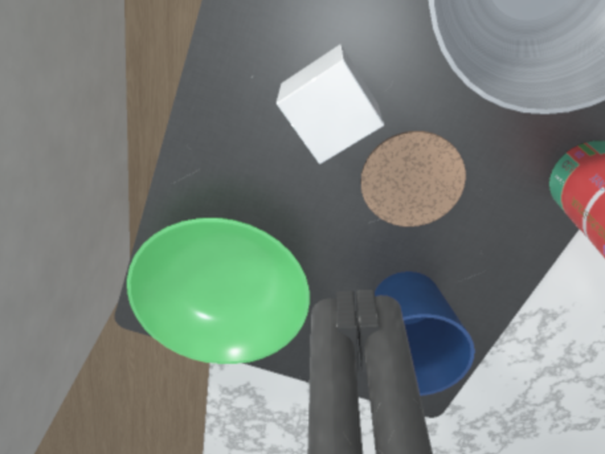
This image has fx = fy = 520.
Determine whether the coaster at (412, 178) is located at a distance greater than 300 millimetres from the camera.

Yep

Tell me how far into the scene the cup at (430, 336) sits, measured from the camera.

About 498 millimetres

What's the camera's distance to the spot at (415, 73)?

About 398 millimetres

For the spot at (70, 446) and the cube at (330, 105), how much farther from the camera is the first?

About 1525 millimetres

